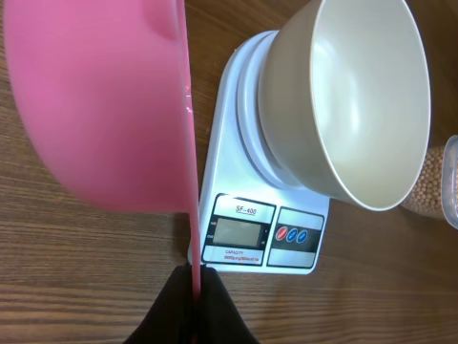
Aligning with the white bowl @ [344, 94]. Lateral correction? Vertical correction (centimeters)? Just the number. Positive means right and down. (14.0, -1.1)
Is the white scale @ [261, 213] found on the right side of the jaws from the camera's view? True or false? True.
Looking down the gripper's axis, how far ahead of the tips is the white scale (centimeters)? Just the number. 15.2
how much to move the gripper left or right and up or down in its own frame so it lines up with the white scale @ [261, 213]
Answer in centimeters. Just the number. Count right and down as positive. (5.5, 7.6)
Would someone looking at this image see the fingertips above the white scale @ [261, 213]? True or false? False.
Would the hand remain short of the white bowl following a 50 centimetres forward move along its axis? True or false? False.
